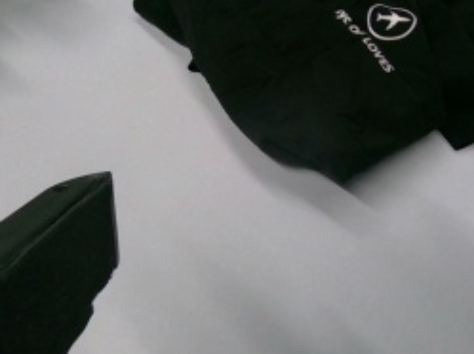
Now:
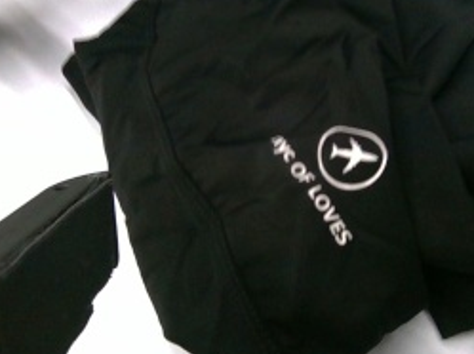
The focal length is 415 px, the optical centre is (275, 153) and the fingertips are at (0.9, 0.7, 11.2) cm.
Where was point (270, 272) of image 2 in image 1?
[335, 90]
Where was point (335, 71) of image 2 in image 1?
out of view
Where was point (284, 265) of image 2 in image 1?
[346, 85]
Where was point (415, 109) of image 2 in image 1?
[431, 3]
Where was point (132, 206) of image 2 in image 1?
[221, 70]
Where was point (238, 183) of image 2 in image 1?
[309, 40]
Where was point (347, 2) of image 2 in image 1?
out of view
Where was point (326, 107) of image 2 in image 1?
out of view
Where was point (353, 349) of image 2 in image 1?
[396, 138]
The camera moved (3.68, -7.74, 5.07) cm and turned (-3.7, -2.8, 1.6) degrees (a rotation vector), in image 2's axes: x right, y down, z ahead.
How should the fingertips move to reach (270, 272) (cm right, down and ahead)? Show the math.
In image 1: (335, 90)
Lens distortion: small
Without the rotation = (335, 90) rotated by (3.7, 2.8, -1.6) degrees = (355, 60)
Disparity in y = 60 − 272 = -212 px
Pixels from centre = 60 − 153 = -93 px
Depth = (focal length × move down − pixels from centre × move ahead) / disparity = (415 × (-7.74) − (-93) × 5.07) / (-212) = (-3212.1 − (-471.51)) / (-212) = -2740.59 / (-212) = 12.9 cm
Right of the camera = (x − centre x) × depth / focal length = (270 − 275) × 12.9 / 415 = -0.2 cm
Down from the camera = (y − centre y) × depth / focal length = (272 − 153) × 12.9 / 415 = 3.7 cm
Offset = (right, down, depth) − fingertips = (-0.2, 3.7, 12.9) − (0.9, 0.7, 11.2) = (-1.1, 3.0, 1.7) cm
Between the fingers? no
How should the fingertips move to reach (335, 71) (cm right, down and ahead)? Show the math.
In image 1: out of view, so can't triangulate
Depth ≈ 15.5 cm
Right of the camera = (x − centre x) × depth / focal length = (335 − 275) × 15.5 / 415 = 2.2 cm
Down from the camera = (y − centre y) × depth / focal length = (71 − 153) × 15.5 / 415 = -3.1 cm
Offset = (right, down, depth) − fingertips = (2.2, -3.1, 15.5) − (0.9, 0.7, 11.2) = (1.3, -3.8, 4.3) cm
Between the fingers? no
